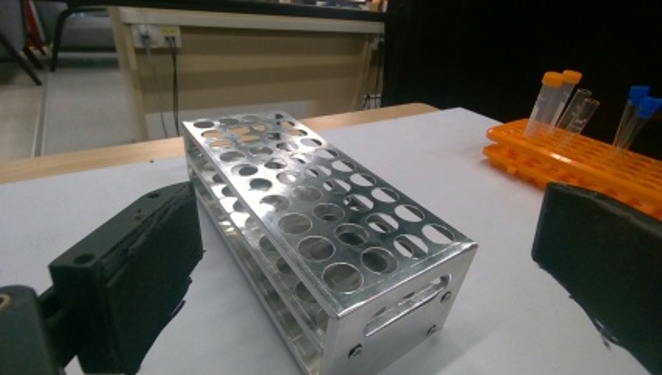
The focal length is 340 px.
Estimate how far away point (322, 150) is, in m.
0.282
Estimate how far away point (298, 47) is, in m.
1.678
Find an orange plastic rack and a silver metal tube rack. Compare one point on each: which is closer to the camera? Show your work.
Orange plastic rack: pixel (580, 161), depth ~ 38.8 cm
Silver metal tube rack: pixel (328, 235), depth ~ 18.7 cm
Depths: 18.7 < 38.8
Closer to the camera: silver metal tube rack
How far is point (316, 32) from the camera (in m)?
1.677
